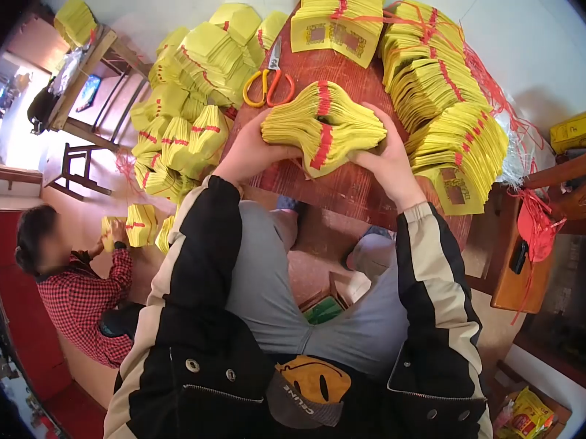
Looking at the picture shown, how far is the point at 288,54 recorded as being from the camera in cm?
44.2

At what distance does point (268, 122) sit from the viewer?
1.053ft

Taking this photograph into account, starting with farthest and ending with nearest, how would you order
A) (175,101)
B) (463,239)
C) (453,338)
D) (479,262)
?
(479,262), (175,101), (463,239), (453,338)

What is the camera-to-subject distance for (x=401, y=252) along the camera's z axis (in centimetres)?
31.3

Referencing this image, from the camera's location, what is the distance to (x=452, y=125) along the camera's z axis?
0.981 feet

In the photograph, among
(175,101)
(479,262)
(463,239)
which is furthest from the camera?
(479,262)

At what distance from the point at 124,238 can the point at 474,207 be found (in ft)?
4.213

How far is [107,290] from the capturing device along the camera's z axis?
599 millimetres

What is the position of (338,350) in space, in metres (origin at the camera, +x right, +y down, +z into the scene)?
(0.089, 0.267, 0.394)

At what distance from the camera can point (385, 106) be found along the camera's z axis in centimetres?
43.5

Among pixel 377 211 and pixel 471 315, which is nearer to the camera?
pixel 471 315

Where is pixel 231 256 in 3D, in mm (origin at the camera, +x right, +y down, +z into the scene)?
(-99, 58, 345)

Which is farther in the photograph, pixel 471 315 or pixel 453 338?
pixel 471 315

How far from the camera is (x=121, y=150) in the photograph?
957 mm

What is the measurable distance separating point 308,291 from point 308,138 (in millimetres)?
731

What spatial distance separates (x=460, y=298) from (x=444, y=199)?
24.1 cm

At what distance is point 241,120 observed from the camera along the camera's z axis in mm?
448

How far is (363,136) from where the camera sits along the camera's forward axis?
31.3cm

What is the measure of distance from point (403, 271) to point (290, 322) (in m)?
0.244

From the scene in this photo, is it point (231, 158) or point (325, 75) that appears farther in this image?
point (325, 75)

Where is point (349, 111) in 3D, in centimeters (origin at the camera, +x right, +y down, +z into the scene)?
(8.7, -16.9, 31.4)

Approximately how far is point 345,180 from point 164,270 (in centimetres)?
37.4

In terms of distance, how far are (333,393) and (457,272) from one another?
0.251 m
